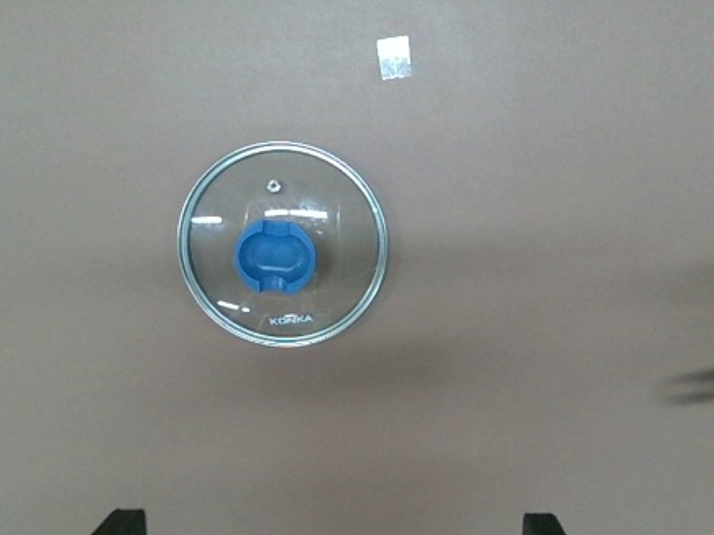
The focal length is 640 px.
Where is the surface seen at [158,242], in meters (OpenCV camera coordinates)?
(-0.164, -0.021, 0.532)

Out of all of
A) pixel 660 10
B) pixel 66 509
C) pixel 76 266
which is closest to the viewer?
pixel 660 10

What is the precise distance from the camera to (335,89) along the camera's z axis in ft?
1.66

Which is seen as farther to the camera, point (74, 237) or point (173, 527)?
point (173, 527)

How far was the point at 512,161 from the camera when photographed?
1.700 feet

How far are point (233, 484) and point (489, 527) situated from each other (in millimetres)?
242

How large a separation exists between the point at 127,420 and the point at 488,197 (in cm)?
36.9

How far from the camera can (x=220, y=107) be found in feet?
1.67

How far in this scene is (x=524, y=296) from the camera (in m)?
0.54

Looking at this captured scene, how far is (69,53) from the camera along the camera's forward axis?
50.2 cm

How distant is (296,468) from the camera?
575 millimetres

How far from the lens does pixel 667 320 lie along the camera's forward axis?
1.789 ft

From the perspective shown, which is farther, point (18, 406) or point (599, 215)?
point (18, 406)

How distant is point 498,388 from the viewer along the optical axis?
558 mm

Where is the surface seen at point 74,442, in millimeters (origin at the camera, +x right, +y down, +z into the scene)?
(-252, 156, 569)

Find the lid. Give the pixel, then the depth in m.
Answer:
[284,245], 0.478 m

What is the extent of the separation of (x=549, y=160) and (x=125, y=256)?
359 mm

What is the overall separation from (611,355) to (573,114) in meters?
0.21
